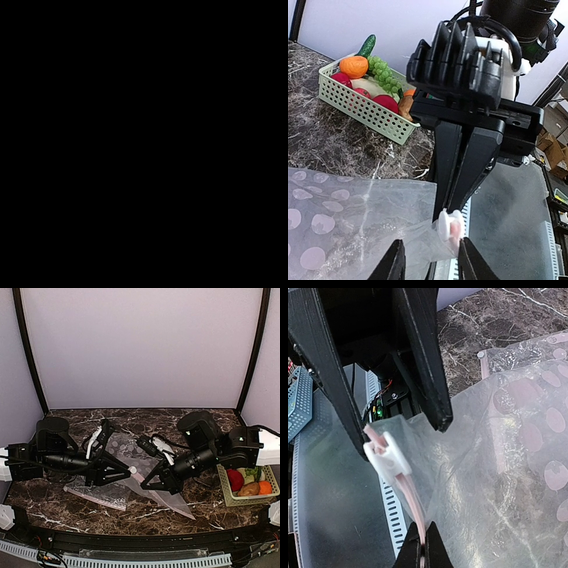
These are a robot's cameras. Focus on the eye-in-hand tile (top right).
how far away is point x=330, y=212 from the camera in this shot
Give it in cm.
30.4 centimeters
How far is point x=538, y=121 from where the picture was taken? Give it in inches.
4.9 inches
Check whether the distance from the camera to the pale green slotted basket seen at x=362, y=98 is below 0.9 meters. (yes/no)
yes
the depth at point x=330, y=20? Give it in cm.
61.1 centimeters
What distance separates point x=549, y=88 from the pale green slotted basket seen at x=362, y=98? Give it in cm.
62.2 centimeters
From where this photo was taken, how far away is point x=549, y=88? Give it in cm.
61.8 centimeters
